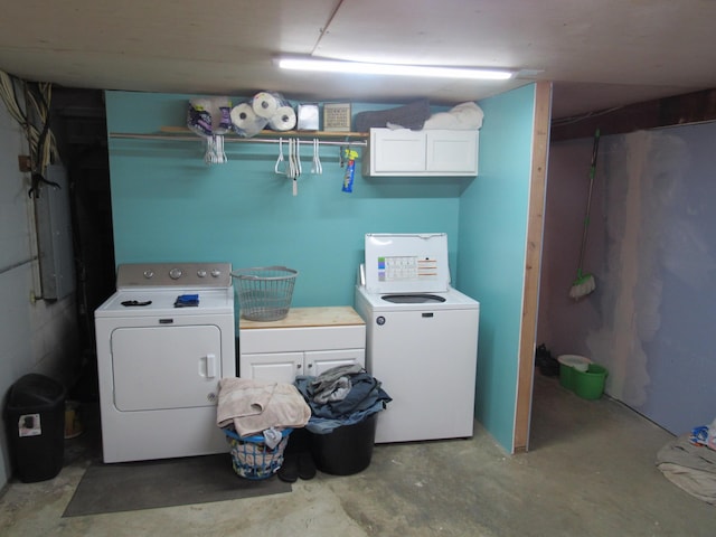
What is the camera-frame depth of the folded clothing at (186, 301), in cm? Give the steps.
Edges: (174, 301), (199, 300)
True size across the line of sight: about 14.5 cm
Apparent size = sqrt((199 - 174)^2 + (301 - 300)^2) = 25 px
Focal length: about 500 px
Distance from the camera = focal length * true size / apparent size = 500 * 14.5 / 25 = 290.0 cm
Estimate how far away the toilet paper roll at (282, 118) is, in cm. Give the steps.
Edges: (268, 122), (296, 122)
True size across the line of sight: about 17.2 cm
Apparent size = 296 - 268 = 28 px
Distance from the camera = focal length * true size / apparent size = 500 * 17.2 / 28 = 307.1 cm
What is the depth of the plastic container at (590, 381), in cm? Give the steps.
Edges: (590, 364), (590, 400)
True size across the line of sight: about 27.6 cm
Apparent size = 400 - 364 = 36 px
Distance from the camera = focal length * true size / apparent size = 500 * 27.6 / 36 = 383.3 cm
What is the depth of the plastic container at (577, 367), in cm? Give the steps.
Edges: (573, 354), (573, 389)
True size across the line of sight: about 28.1 cm
Apparent size = 389 - 354 = 35 px
Distance from the camera = focal length * true size / apparent size = 500 * 28.1 / 35 = 401.4 cm
